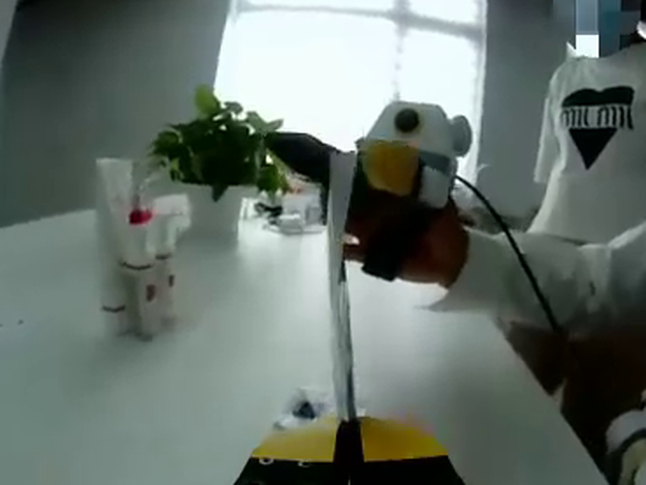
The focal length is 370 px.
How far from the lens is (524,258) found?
12.83 inches

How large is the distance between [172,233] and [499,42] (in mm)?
2562

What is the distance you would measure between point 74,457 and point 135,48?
2805 mm

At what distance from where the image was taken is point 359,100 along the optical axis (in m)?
2.298

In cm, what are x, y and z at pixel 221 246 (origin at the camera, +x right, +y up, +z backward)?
(-23.0, -0.8, -82.1)

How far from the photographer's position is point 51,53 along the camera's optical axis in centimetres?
218.6

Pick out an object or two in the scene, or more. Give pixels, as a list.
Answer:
- thin sachet [338, 289]
- white table [25, 403]

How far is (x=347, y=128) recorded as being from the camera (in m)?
2.341

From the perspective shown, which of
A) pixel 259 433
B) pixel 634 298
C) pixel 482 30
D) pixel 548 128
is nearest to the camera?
pixel 259 433

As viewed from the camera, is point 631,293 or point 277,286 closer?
point 631,293

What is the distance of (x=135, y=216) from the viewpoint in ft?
1.227

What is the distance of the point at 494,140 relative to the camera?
87.65 inches

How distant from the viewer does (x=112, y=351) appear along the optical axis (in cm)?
32.2

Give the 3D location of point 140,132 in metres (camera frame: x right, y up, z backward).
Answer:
(-1.274, 0.770, -2.298)

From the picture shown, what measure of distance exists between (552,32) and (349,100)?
1629 millimetres

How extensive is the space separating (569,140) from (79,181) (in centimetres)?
295.2

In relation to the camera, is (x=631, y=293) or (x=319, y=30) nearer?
(x=631, y=293)

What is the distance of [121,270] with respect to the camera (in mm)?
334
